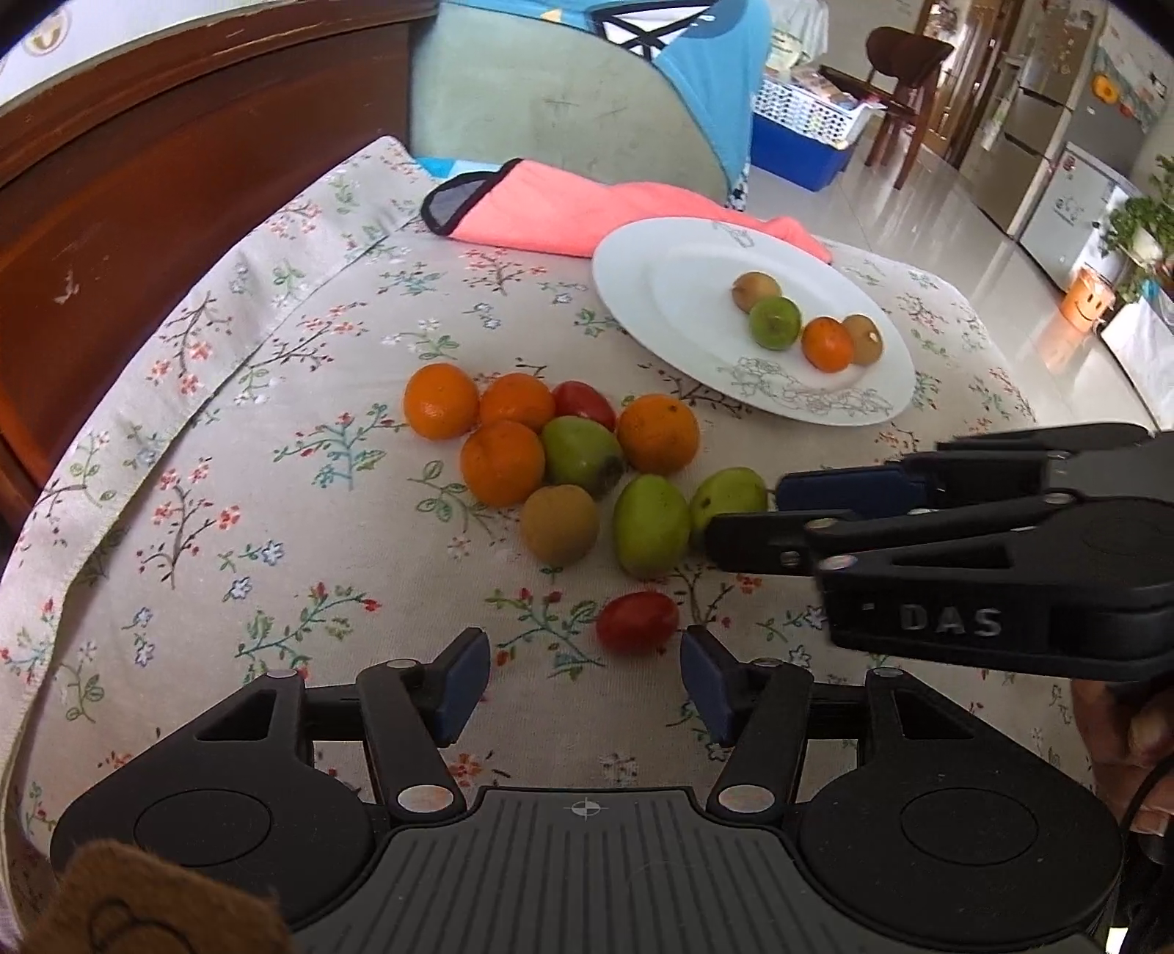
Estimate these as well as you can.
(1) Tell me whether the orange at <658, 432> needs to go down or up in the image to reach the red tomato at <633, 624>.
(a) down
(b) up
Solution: (a) down
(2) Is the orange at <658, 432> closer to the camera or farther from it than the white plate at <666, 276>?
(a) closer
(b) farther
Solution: (a) closer
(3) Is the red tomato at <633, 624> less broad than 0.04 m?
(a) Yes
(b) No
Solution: (a) Yes
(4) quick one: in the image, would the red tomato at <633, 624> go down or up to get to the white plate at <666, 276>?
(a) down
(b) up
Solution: (b) up
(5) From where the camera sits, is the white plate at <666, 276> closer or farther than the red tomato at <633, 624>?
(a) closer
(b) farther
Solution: (b) farther
